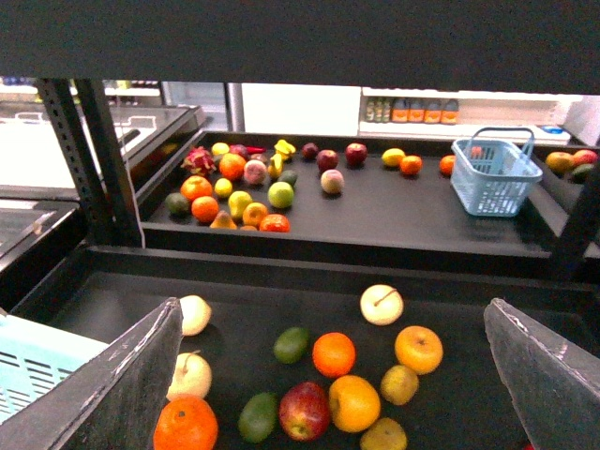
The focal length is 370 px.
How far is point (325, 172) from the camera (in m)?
1.352
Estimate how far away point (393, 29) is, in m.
0.244
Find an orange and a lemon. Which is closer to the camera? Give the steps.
Orange: pixel (334, 352), depth ~ 67.0 cm
Lemon: pixel (223, 187), depth ~ 127.8 cm
Depths: 67.0 < 127.8
Closer: orange
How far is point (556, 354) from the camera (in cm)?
7.6
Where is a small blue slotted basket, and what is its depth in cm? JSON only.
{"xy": [494, 175], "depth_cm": 113.0}
